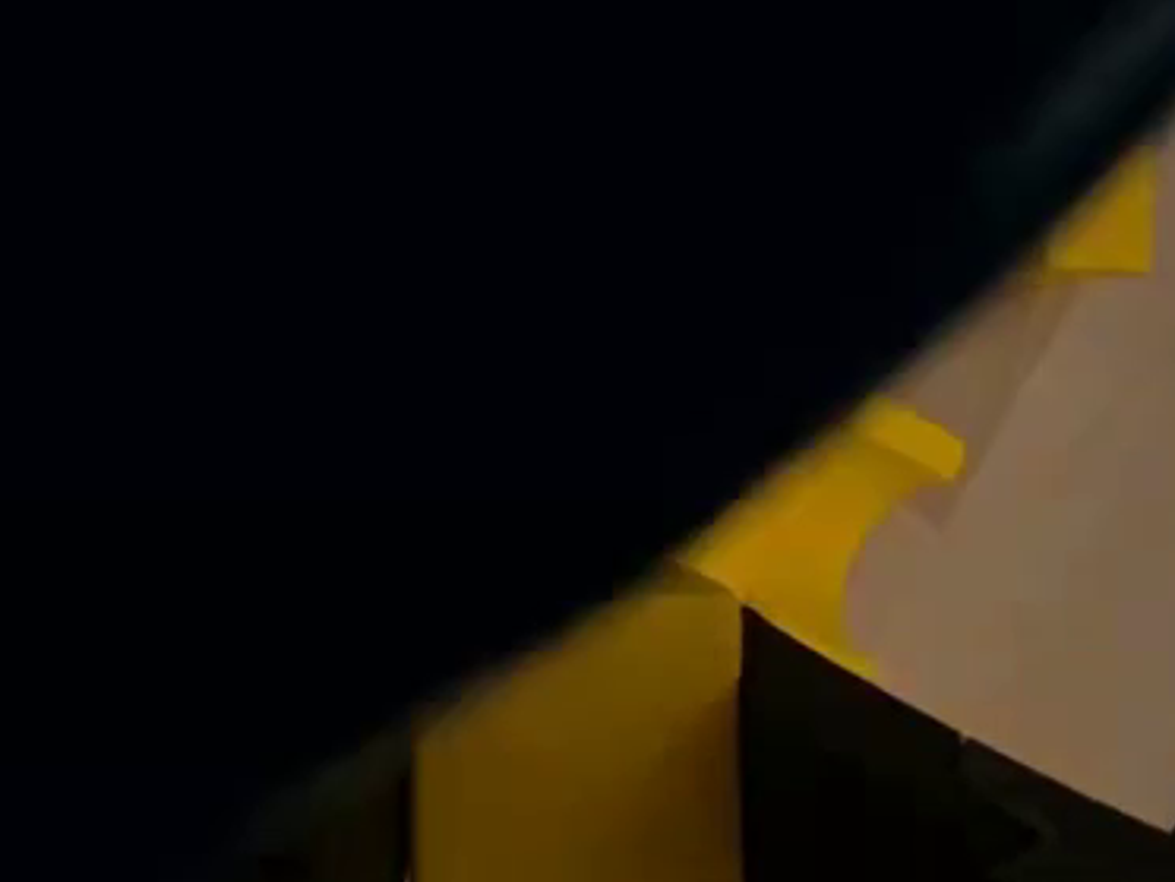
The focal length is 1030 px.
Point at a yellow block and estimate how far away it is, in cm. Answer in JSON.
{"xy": [576, 795], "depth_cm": 9.3}
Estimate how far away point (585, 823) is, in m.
0.09
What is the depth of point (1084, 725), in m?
0.27
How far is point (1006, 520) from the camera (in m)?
0.25
